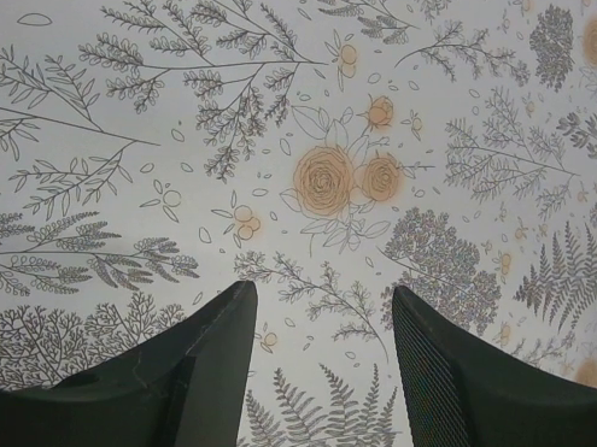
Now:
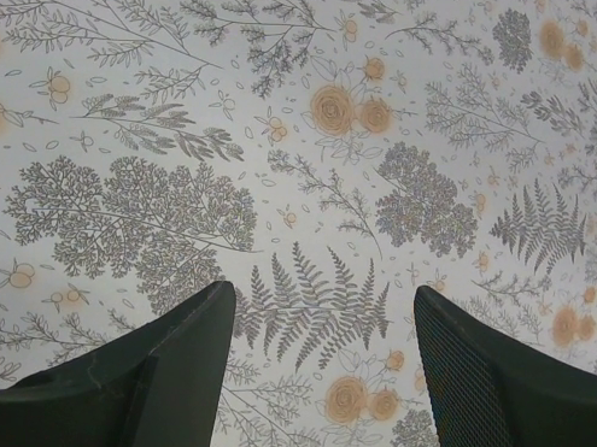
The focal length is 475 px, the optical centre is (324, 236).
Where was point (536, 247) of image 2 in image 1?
[562, 302]
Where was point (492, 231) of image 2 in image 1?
[516, 296]
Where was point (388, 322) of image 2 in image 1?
[396, 433]
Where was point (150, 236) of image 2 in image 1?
hidden
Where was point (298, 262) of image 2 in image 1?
[282, 393]
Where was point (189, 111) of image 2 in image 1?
[109, 220]
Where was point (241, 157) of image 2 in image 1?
[195, 272]
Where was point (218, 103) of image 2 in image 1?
[155, 199]
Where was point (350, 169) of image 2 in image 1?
[348, 257]
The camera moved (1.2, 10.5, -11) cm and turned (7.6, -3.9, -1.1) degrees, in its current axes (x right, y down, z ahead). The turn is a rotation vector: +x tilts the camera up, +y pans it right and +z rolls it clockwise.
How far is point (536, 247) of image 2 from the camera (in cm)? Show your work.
Match in image 1: (562, 302)
Lens distortion: small
Without the rotation = (562, 302) rotated by (-7.6, 3.9, 1.1) degrees = (610, 377)
Parallax in y = 377 - 247 = 130 px
Pixels from centre = 377 - 236 = 141 px
Depth = (focal length · move down - pixels from centre · move ahead) / parallax = (475 · 10.5 - 141 · (-11)) / 130 = (4987.5 - (-1551)) / 130 = 6538.5 / 130 = 50.3 cm
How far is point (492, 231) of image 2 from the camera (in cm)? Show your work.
Match in image 1: (516, 296)
Lens distortion: small
Without the rotation = (516, 296) rotated by (-7.6, 3.9, 1.1) degrees = (559, 369)
Parallax in y = 369 - 231 = 138 px
Pixels from centre = 369 - 236 = 133 px
Depth = (focal length · move down - pixels from centre · move ahead) / parallax = (475 · 10.5 - 133 · (-11)) / 138 = (4987.5 - (-1463)) / 138 = 6450.5 / 138 = 46.7 cm
